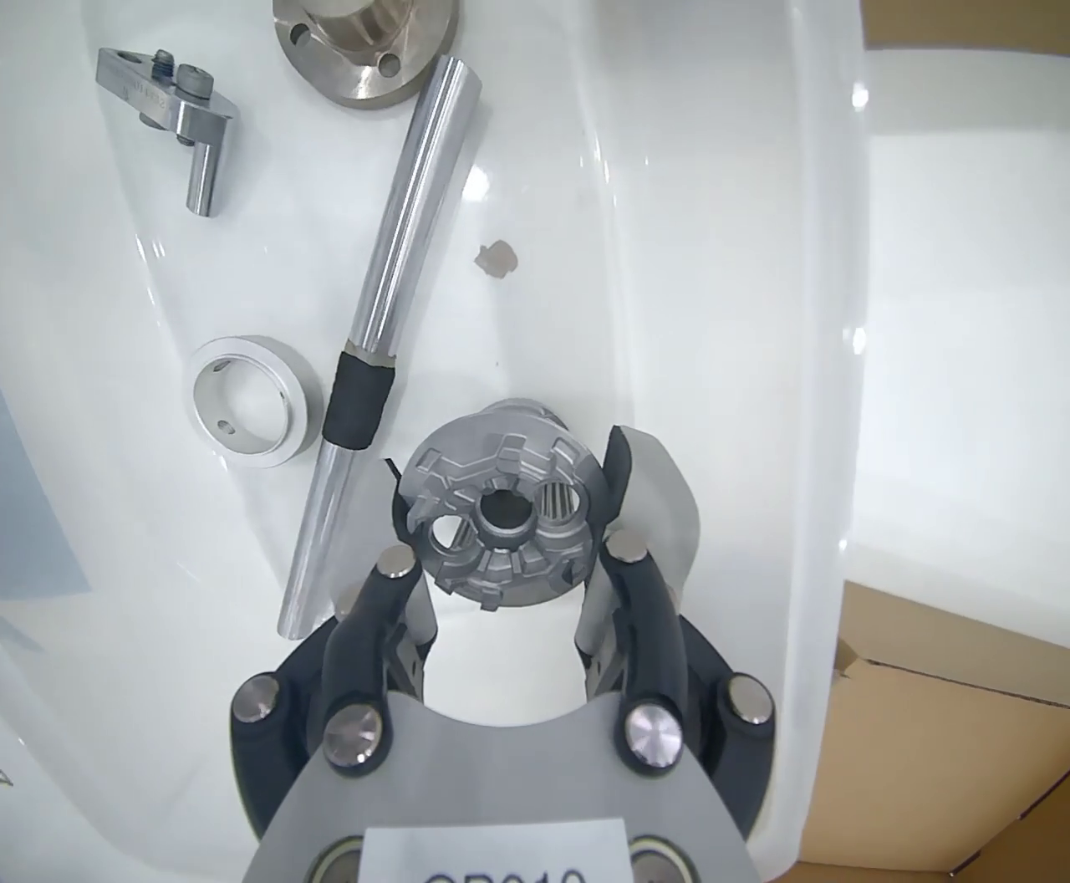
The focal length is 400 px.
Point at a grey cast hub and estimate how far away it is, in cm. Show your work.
Pixel: (522, 495)
Opposite edges: (470, 414), (545, 599)
Size in pixels = √((545 − 470)² + (599 − 414)²) = 200 px
Physical size ≈ 5.3 cm
Distance from the camera = focal length × physical size / size in pixels = 400 × 5.3 / 200 = 10.6 cm
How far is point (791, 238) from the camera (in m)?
0.13
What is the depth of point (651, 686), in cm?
6.2
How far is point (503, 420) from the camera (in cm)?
10.2
